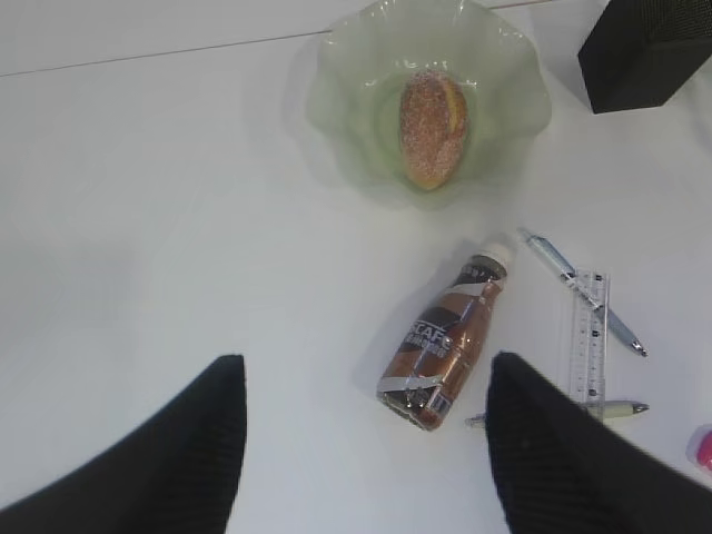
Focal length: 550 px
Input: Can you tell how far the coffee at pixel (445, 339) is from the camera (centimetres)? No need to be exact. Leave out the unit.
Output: 43
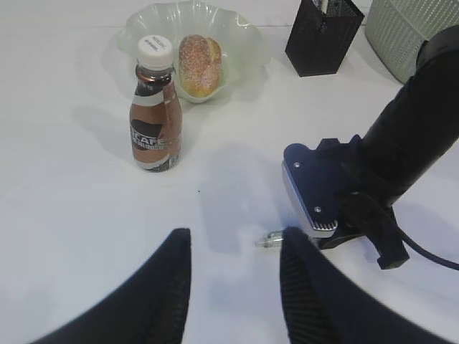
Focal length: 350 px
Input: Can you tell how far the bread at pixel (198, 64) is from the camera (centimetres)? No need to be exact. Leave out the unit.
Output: 48
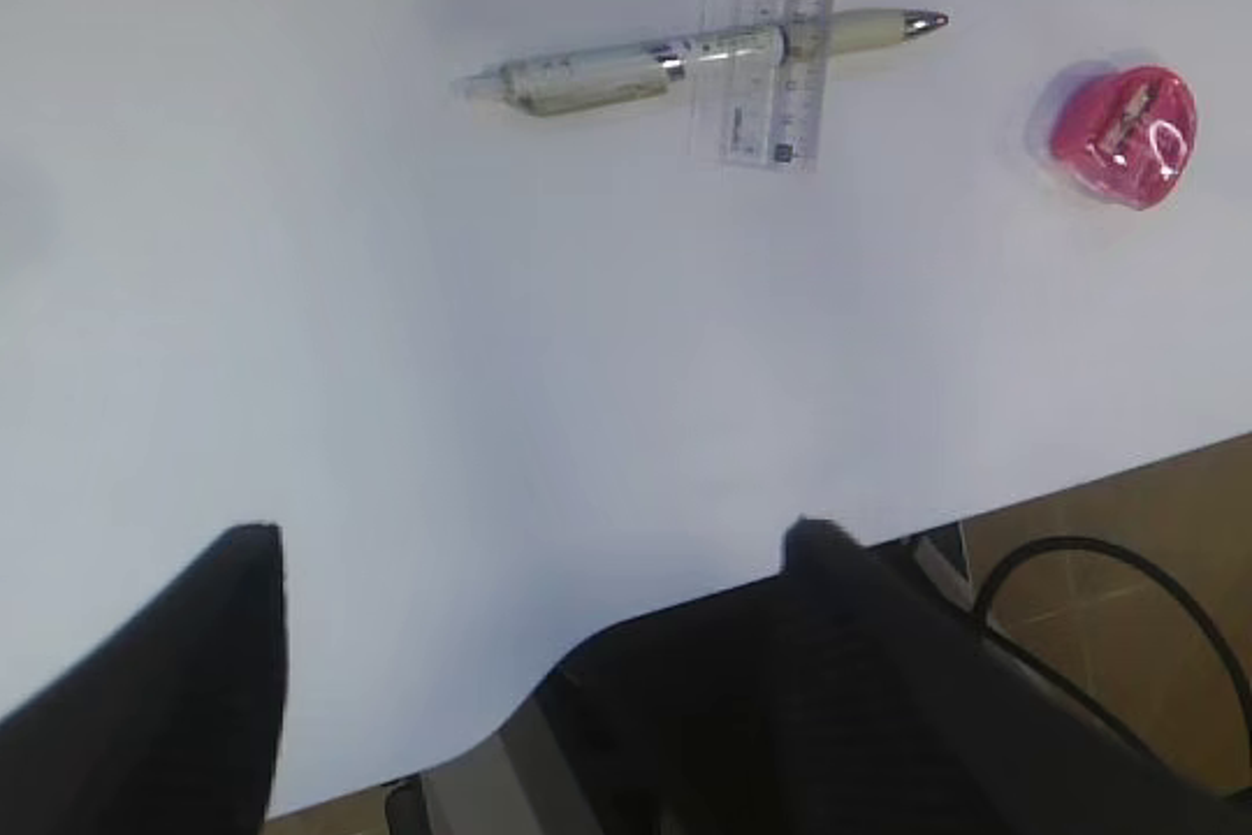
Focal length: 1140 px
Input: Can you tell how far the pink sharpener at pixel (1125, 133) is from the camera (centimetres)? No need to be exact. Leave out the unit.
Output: 35
